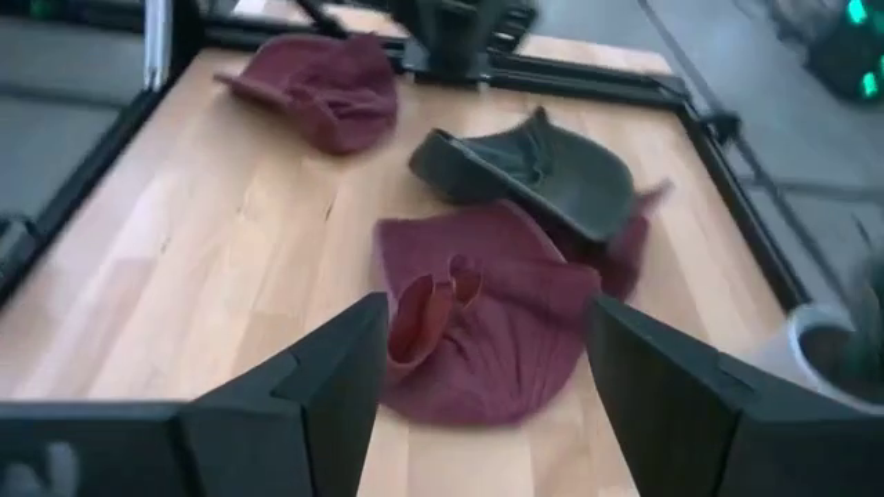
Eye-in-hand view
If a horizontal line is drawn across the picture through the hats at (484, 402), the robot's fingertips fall above it.
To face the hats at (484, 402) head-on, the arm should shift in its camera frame down.
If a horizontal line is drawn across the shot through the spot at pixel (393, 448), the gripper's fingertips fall above it.
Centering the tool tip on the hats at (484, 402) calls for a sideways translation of 2.3 cm to the right.
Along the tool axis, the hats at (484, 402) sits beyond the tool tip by 18.7 cm.
